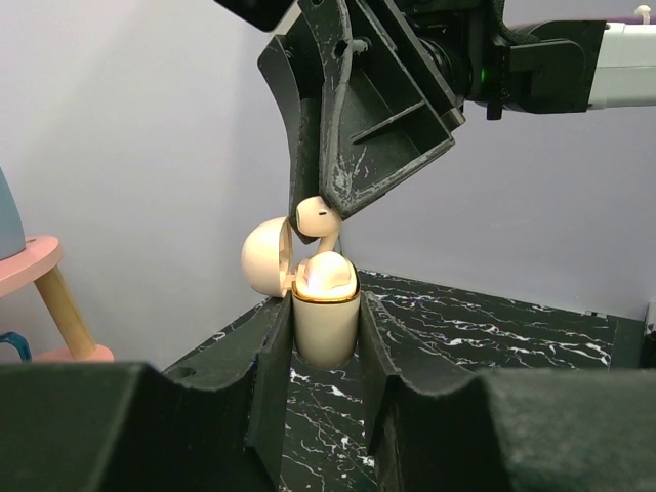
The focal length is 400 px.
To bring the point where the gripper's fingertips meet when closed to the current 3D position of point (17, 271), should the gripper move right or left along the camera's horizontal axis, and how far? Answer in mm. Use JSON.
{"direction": "left", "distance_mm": 302}

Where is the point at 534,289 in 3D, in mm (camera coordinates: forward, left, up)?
(864, -446, -86)

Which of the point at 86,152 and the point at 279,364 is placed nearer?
the point at 279,364

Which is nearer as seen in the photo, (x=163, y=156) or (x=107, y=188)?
(x=107, y=188)

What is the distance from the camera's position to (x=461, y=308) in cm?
83.1

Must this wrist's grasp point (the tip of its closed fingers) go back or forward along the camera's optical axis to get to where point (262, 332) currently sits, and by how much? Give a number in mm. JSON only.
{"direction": "back", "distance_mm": 49}

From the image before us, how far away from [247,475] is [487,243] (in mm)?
897

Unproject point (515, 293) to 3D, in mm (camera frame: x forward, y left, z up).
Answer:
(853, -398, -94)

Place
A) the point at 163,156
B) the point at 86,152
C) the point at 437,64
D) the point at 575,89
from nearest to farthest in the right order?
1. the point at 437,64
2. the point at 575,89
3. the point at 86,152
4. the point at 163,156

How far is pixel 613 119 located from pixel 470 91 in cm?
55.6

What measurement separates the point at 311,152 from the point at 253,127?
2.494ft

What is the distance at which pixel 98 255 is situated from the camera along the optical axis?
0.67m

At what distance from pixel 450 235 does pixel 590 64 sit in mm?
691

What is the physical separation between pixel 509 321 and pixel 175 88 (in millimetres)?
767

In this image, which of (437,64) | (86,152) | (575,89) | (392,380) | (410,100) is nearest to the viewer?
(392,380)

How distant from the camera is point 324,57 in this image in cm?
18.2

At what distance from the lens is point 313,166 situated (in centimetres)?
17.6

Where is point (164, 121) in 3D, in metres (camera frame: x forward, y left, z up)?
(0.722, 0.300, 0.234)

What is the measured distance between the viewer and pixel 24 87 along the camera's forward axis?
553mm

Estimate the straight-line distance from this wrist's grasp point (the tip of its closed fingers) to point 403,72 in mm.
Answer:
112

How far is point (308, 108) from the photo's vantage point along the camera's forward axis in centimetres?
19.3

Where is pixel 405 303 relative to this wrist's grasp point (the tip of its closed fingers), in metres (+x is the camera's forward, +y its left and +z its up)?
(0.730, -0.169, -0.100)

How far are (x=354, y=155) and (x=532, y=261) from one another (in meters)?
0.81

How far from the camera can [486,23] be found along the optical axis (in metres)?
0.26

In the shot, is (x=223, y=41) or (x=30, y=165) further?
(x=223, y=41)

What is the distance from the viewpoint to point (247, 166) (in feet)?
2.92

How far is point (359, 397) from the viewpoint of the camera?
65.2 cm
